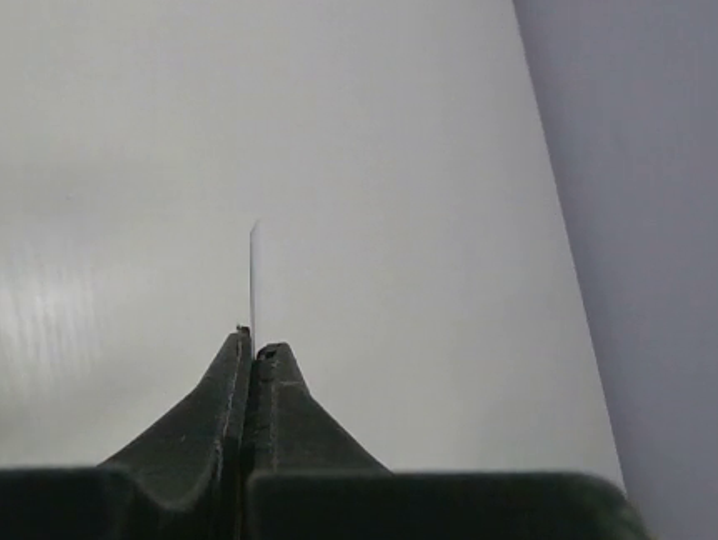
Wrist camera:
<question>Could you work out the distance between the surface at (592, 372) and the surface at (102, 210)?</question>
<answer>approximately 65.0 centimeters</answer>
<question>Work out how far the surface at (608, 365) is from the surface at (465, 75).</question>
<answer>approximately 39.9 centimeters</answer>
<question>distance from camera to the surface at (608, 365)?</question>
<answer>approximately 82.3 centimeters</answer>
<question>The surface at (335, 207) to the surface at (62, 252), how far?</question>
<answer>approximately 21.0 centimeters</answer>
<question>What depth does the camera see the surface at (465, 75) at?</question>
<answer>approximately 67.1 centimeters</answer>
